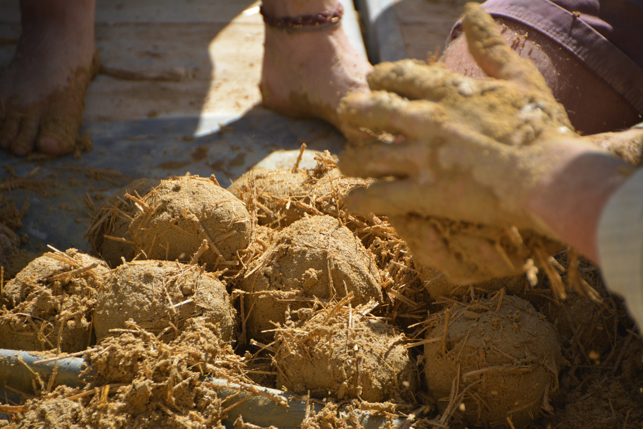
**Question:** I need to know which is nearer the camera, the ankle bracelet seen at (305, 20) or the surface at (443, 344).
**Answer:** the surface at (443, 344)

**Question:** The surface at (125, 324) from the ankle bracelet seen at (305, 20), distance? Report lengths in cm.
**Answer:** approximately 38.1 cm

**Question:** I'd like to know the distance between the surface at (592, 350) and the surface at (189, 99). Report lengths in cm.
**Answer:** approximately 46.6 cm

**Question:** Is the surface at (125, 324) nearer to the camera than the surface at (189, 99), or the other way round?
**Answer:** the surface at (125, 324)

